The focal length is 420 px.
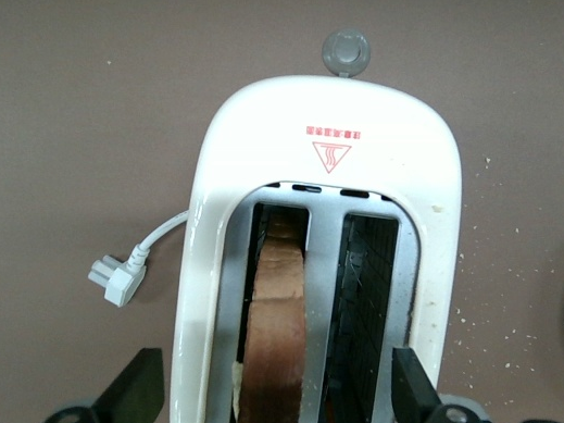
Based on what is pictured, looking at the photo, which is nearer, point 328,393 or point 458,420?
point 458,420

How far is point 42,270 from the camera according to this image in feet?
1.188

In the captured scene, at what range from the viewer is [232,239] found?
0.629ft

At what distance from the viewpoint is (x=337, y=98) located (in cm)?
18.4

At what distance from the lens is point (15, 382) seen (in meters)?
0.372

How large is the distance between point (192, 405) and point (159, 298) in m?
0.173

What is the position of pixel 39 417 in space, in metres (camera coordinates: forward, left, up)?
(0.374, 0.207, -0.176)

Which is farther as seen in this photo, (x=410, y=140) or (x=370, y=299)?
(x=370, y=299)

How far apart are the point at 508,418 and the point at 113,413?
1.195 feet

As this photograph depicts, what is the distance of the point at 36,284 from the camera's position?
36.3 centimetres

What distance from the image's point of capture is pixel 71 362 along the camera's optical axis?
1.209 feet

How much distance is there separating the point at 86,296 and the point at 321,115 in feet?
0.916

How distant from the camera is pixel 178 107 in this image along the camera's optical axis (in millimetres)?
345

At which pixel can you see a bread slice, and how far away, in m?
(275,353), 0.128 m

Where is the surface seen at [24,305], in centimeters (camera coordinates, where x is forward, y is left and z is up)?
(36.5, 21.6, -7.8)

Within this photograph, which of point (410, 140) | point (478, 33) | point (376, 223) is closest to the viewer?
point (410, 140)

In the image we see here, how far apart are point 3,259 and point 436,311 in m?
0.348

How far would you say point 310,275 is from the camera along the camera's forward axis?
0.193 m
